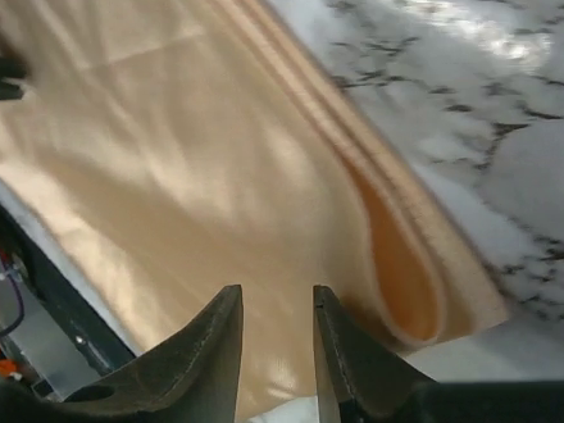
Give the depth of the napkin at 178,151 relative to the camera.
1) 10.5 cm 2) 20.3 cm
2)
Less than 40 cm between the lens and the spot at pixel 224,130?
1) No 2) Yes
2)
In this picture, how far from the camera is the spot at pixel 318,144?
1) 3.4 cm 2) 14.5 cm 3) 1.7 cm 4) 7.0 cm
2)
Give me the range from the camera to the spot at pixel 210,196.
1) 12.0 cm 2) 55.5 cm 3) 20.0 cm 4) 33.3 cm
3)
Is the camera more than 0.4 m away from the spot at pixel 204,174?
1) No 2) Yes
1)
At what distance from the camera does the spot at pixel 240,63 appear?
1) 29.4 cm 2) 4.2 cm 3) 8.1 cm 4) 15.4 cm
4)
